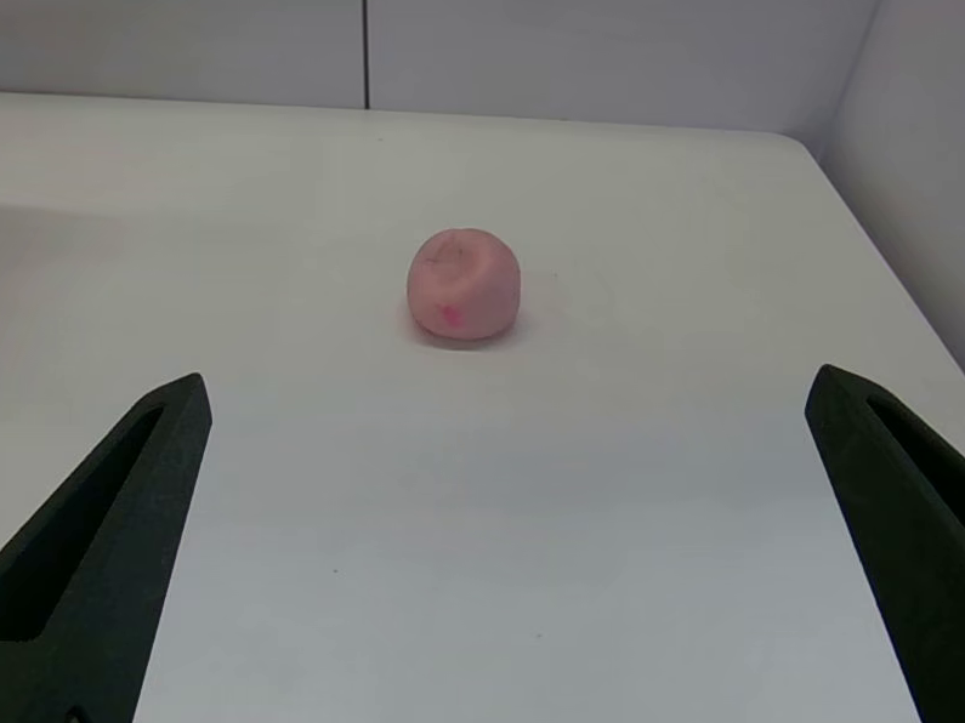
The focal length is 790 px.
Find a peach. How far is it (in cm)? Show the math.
Location: (465, 283)
Opposite edges: (407, 285), (521, 285)
Span in the image = 521 - 407 = 114 px
Actual span ≈ 6.0 cm
Depth = focal length * actual span / span in the image = 790 * 6.0 / 114 = 41.6 cm
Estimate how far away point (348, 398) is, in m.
0.384
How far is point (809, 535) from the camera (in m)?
0.319
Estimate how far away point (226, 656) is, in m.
0.273
